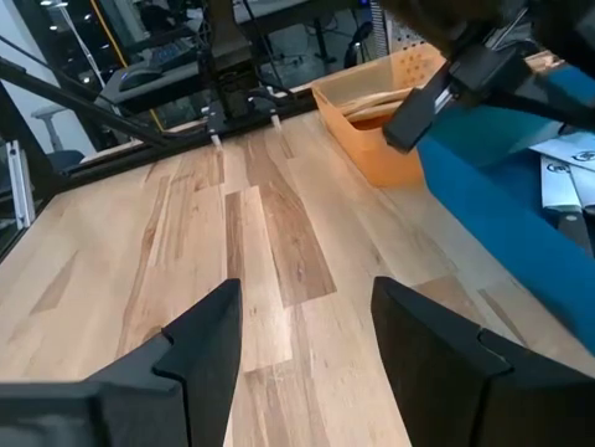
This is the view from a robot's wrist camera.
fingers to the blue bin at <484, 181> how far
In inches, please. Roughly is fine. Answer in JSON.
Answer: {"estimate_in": 8}
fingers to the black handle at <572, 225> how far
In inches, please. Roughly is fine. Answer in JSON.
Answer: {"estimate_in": 10}
